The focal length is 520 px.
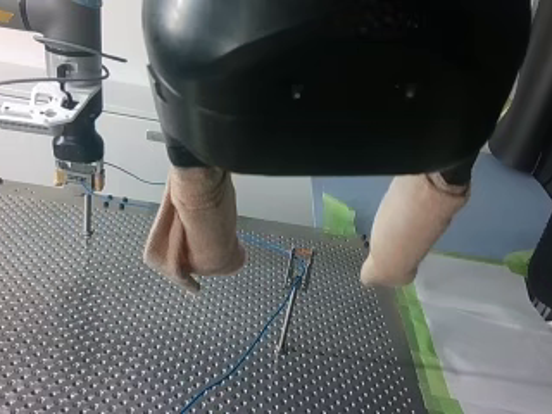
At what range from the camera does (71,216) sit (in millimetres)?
962

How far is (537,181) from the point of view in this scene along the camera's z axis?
4.917 ft

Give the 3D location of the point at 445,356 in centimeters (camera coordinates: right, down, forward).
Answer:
(26.4, 23.2, 81.0)

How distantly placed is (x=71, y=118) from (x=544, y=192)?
1243 mm

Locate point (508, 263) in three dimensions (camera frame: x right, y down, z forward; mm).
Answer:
(507, 123, 1145)

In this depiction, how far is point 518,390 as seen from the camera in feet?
2.53

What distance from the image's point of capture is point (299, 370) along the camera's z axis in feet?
2.34

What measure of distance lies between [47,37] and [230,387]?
504mm

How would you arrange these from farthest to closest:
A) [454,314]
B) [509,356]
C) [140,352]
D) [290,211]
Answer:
[290,211]
[454,314]
[509,356]
[140,352]

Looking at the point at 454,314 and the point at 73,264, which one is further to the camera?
the point at 454,314

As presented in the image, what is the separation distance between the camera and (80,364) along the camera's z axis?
25.53 inches

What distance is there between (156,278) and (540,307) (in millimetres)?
747

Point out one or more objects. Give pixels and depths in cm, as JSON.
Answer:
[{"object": "clip", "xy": [301, 257], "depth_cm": 70.3}]

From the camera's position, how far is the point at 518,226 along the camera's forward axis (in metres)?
1.27

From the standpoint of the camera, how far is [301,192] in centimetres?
135.4

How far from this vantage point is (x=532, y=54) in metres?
1.47

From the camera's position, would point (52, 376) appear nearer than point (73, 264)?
Yes

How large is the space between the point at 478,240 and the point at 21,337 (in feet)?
3.14
